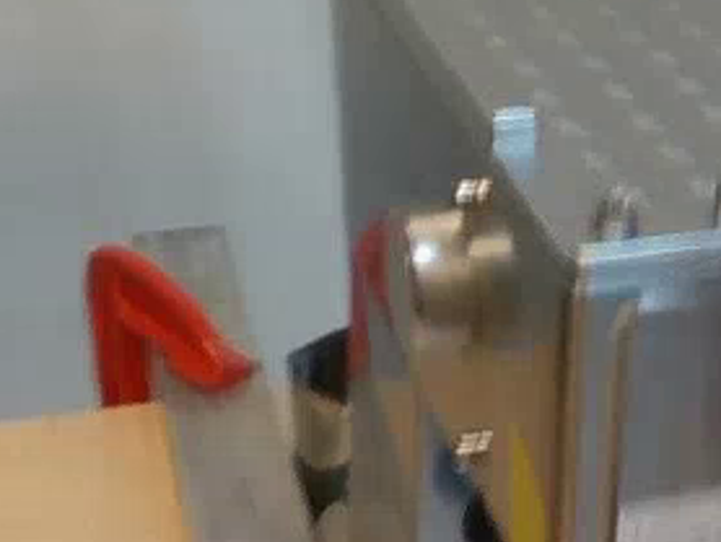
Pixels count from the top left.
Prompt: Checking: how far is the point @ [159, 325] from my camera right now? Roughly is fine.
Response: The z-distance from the camera to the point @ [159, 325] is 76cm.

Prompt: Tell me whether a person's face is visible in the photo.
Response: No, there is no face visible in the photo.

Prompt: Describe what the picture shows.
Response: A blurry close-up shows a bent red piece beside a grey strip and a flat tan surface at the left, with a shiny metallic object and a grey textured surface at the right.

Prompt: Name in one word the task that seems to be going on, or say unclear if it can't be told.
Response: Unclear

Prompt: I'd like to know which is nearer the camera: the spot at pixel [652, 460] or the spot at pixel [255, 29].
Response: Out of the spot at pixel [652, 460] and the spot at pixel [255, 29], closest to the camera is the spot at pixel [652, 460].

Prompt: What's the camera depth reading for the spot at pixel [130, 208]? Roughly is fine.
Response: In this image, the depth of the spot at pixel [130, 208] is roughly 131cm.

